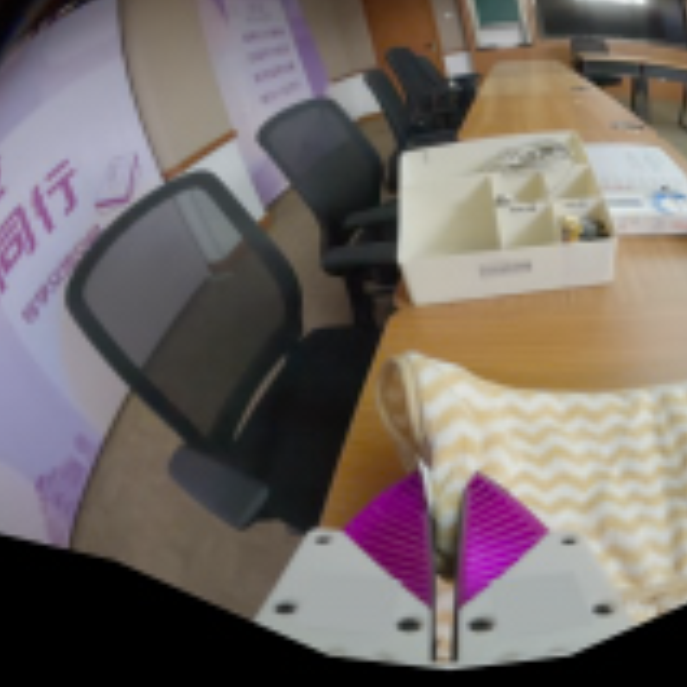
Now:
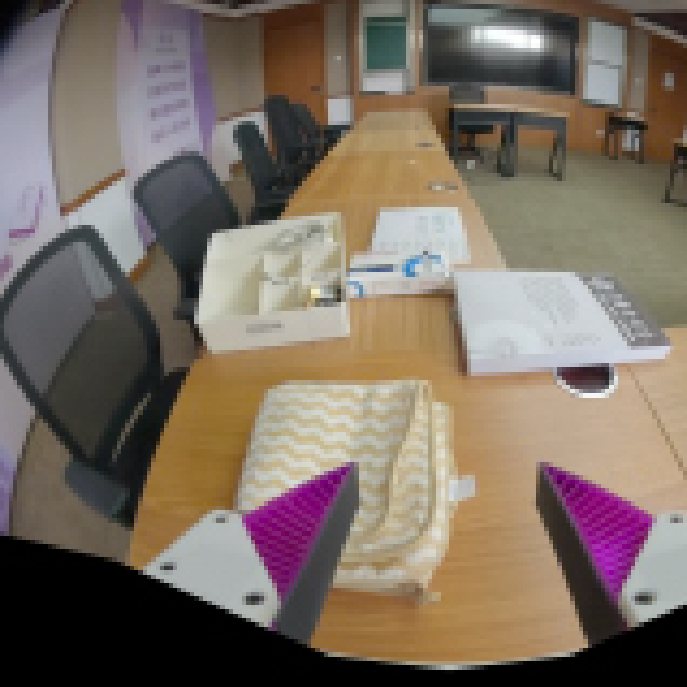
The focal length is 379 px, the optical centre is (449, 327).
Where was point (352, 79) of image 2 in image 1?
[466, 35]
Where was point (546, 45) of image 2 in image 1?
[650, 0]
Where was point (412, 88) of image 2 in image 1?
[529, 41]
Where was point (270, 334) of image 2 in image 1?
[511, 278]
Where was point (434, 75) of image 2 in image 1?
[549, 29]
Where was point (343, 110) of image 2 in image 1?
[462, 65]
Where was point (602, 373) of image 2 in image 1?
out of view
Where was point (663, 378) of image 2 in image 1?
out of view
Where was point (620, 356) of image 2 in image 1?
out of view
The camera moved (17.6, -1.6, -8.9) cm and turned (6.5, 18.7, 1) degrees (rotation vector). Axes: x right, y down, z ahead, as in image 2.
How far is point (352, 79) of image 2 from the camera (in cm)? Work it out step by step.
In image 1: (466, 35)
Lens distortion: too large to triangulate
Depth ≈ 443.0 cm
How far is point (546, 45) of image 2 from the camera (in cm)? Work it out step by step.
In image 1: (650, 0)
Lens distortion: too large to triangulate
Depth ≈ 427.1 cm
